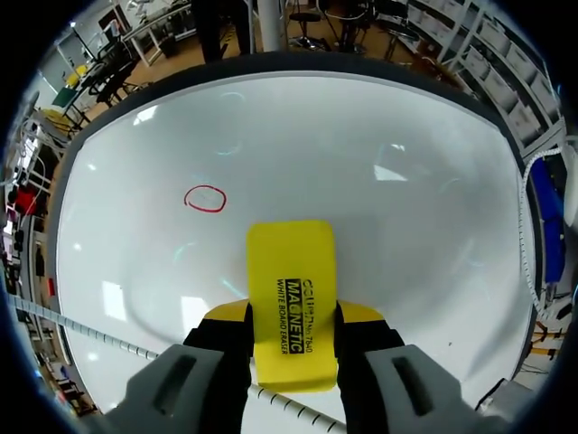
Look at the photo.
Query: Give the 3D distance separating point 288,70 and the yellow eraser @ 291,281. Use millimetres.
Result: 224 mm
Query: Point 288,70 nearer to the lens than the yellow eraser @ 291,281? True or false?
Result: false
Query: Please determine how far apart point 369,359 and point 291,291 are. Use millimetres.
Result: 52 mm
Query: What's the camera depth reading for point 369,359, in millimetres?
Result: 48 mm
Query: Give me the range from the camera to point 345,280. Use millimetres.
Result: 122 mm
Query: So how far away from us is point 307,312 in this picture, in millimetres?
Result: 89 mm
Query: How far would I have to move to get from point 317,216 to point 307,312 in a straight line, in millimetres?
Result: 67 mm
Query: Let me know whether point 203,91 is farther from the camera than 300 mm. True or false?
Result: false
